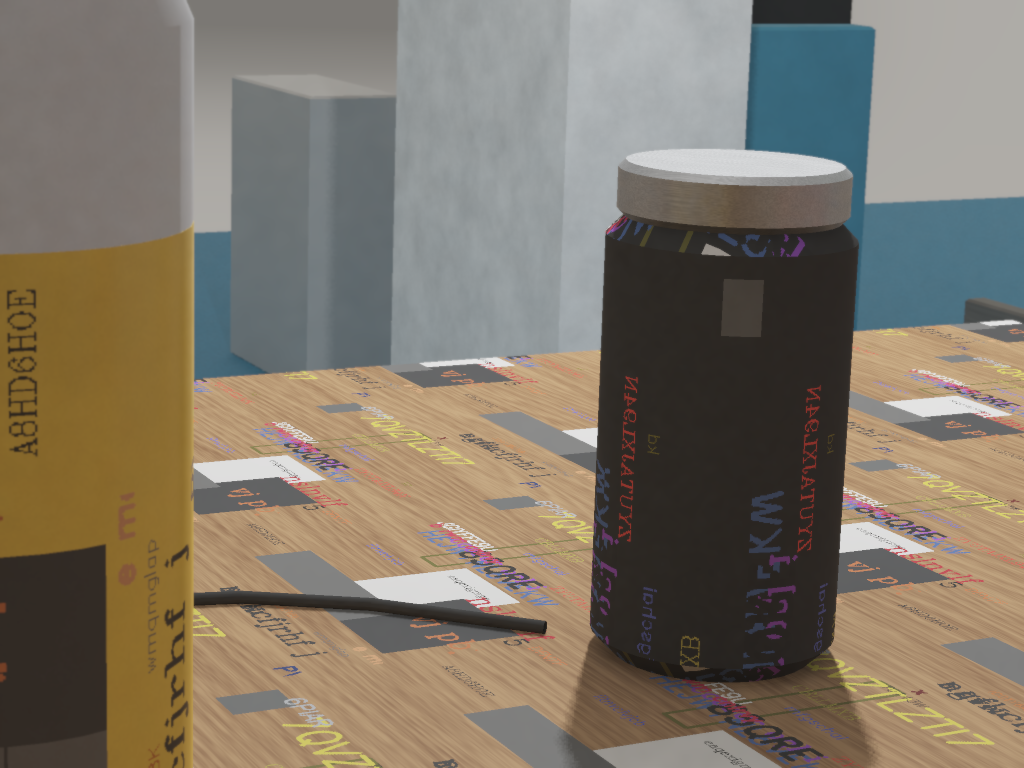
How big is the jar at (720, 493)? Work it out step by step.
Physical span ≈ 14.5 cm
Opposite edges: (712, 681), (736, 150)
Apparent span = √((736 - 712)² + (681 - 150)²) = 532 px
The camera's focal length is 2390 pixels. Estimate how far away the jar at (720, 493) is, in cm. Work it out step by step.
Distance = focal length × physical span / apparent span = 2390 × 14.5 / 532 = 65.1 cm
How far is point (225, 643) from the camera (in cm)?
66.3
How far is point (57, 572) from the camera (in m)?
0.403
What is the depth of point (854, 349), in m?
1.095
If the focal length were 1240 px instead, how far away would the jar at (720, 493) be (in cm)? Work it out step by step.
Distance = focal length × physical span / apparent span = 1240 × 14.5 / 532 = 33.8 cm
